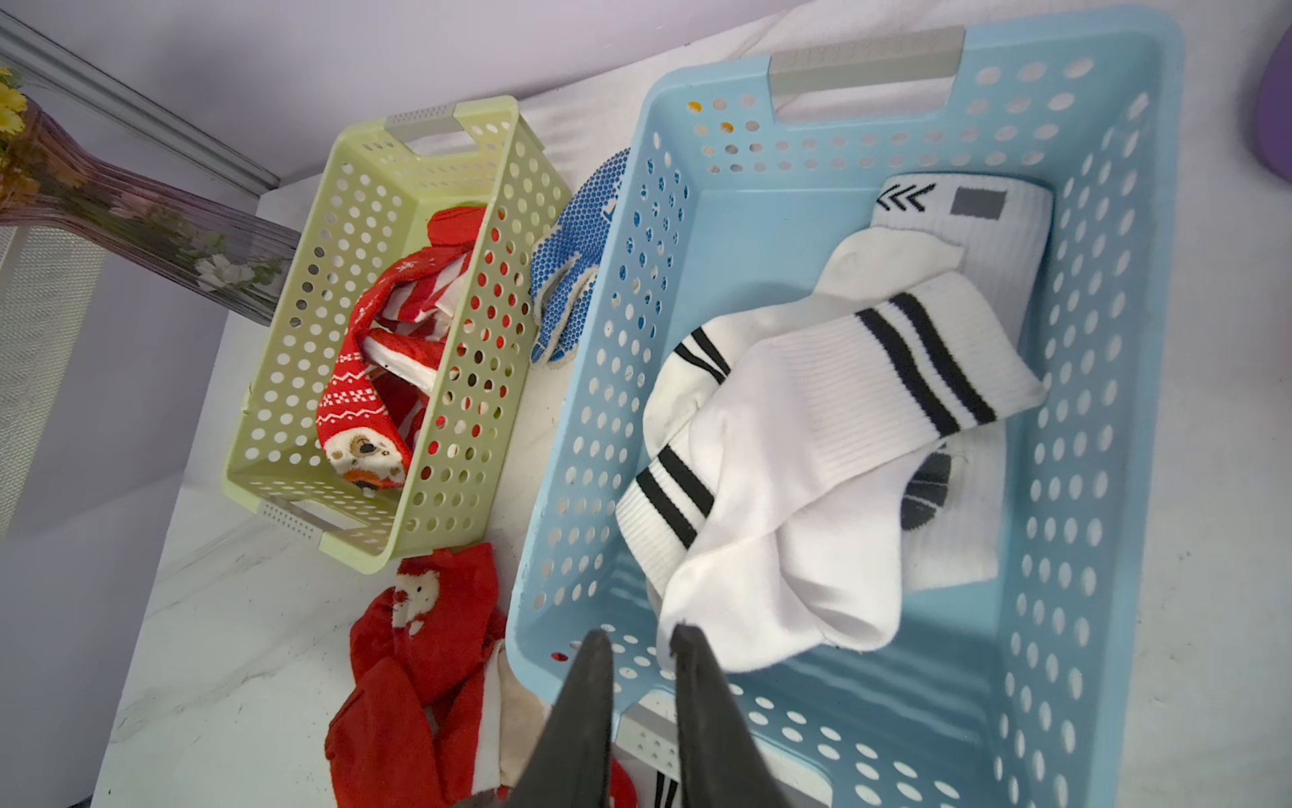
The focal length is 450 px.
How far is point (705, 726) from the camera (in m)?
0.067
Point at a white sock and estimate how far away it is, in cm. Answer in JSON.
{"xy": [845, 394], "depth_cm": 20.6}
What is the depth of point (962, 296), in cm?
21.2
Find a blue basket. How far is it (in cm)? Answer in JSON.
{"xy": [980, 714], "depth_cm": 20.0}
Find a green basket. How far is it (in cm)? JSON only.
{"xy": [383, 189], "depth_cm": 42.3}
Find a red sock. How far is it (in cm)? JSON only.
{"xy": [379, 747], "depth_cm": 27.6}
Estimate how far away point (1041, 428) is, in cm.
19.7
